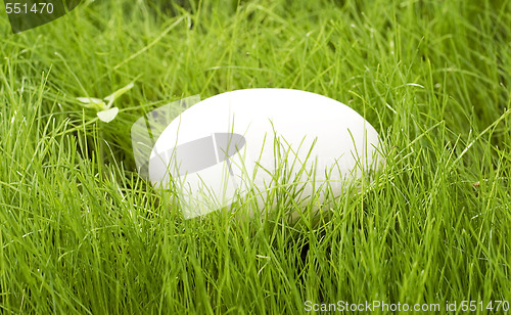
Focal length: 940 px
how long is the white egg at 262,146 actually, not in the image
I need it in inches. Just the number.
2
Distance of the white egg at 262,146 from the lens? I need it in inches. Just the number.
9
